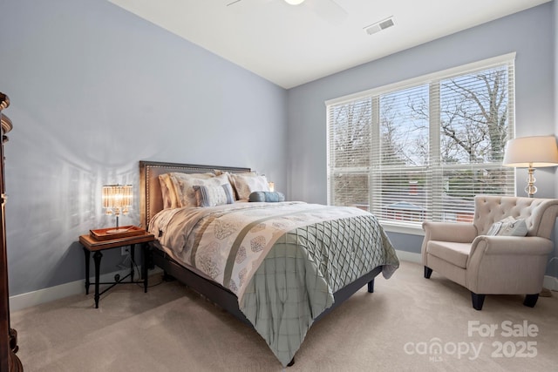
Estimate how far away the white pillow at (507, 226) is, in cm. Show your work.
Endpoints: (488, 230), (527, 230)
Actual size ≈ 35.2 cm
Size in the image = 527 - 488 = 39 px
Focal length ≈ 240 px
Distance from the camera = focal length * actual size / size in the image = 240 * 35.2 / 39 = 216.6 cm
